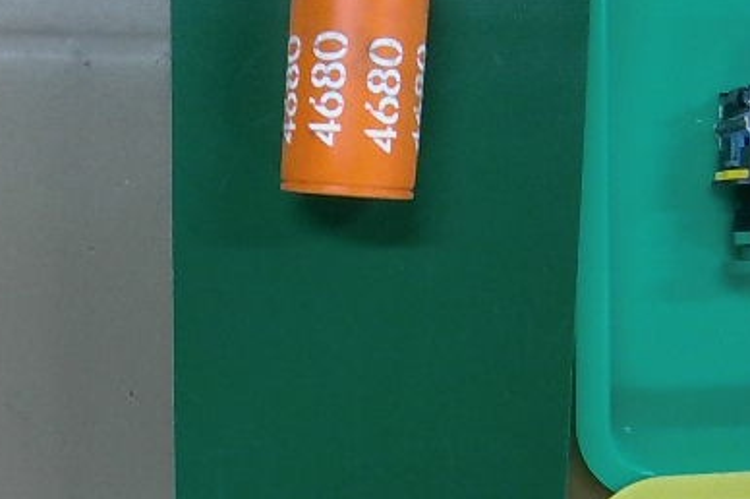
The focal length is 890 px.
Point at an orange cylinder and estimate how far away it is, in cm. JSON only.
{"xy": [354, 66], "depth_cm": 28.9}
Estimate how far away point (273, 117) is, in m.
0.317
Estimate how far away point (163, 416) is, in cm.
40.6
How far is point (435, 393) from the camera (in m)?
0.332
